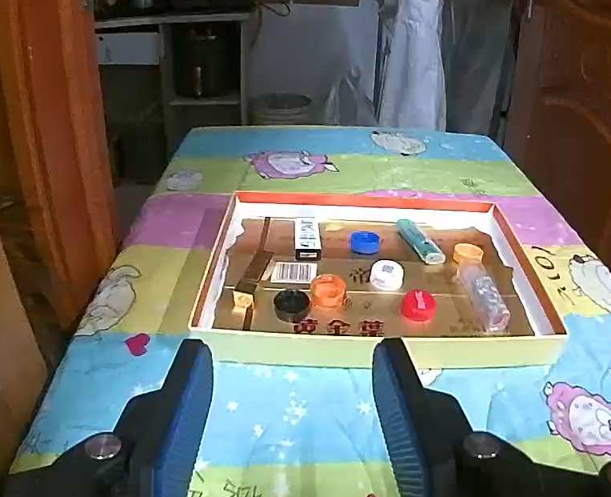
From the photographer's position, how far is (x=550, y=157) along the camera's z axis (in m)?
1.09

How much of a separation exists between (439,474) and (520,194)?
647mm

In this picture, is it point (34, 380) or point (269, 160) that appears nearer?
point (34, 380)

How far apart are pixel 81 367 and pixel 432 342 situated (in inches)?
10.61

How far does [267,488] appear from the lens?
28.0 centimetres

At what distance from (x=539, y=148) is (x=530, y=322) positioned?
90.9 cm

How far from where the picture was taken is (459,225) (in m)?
0.55

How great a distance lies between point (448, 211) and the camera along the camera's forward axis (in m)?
0.54

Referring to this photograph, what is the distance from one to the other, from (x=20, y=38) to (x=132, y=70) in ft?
5.70

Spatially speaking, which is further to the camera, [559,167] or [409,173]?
[559,167]

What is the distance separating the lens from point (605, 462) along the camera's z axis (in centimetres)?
28.2

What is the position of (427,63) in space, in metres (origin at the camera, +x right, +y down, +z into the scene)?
(0.431, -0.643, 1.602)

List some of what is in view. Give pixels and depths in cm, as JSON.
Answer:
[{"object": "bright cartoon-sheep cloth", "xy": [301, 433], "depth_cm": 31.8}]

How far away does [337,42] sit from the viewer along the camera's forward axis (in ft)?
7.34

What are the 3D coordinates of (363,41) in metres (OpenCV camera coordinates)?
(0.287, -1.007, 2.240)

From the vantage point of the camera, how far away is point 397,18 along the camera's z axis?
1.59m

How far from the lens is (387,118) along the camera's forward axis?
1815 millimetres

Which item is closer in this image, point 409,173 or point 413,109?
point 409,173
